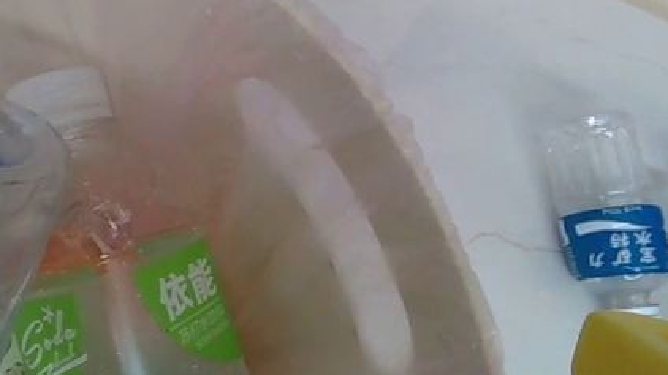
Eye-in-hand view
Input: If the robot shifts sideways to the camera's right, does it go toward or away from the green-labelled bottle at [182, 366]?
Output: away from
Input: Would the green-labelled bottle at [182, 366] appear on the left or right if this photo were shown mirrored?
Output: right
